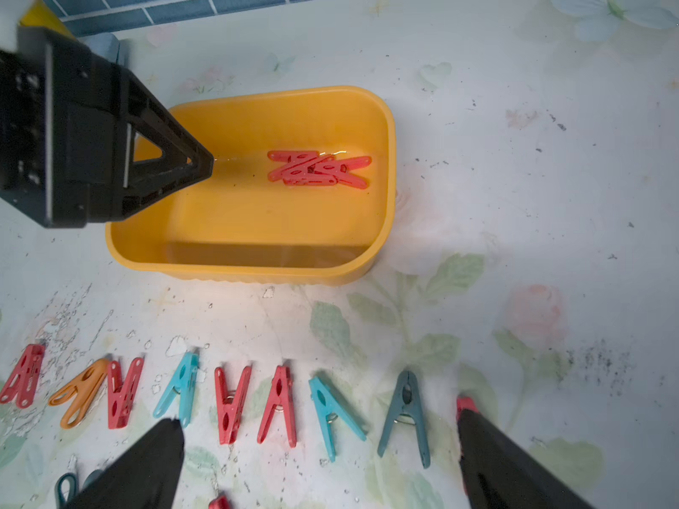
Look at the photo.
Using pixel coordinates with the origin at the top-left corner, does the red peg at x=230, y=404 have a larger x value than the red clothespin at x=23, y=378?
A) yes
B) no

A

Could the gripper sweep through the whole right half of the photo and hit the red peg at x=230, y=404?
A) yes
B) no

B

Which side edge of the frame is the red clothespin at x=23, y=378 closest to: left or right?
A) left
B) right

A

